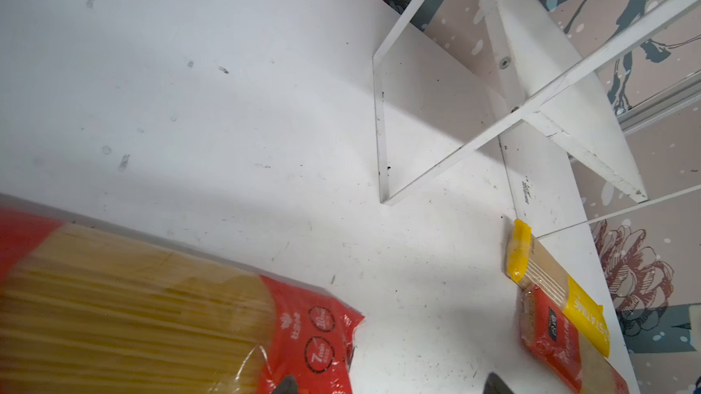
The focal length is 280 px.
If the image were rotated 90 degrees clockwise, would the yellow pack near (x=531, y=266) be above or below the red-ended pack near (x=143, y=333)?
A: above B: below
B
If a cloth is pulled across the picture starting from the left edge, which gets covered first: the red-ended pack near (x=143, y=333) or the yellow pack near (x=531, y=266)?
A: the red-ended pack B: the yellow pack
A
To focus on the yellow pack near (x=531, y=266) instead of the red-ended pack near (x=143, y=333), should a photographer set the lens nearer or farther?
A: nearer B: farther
B
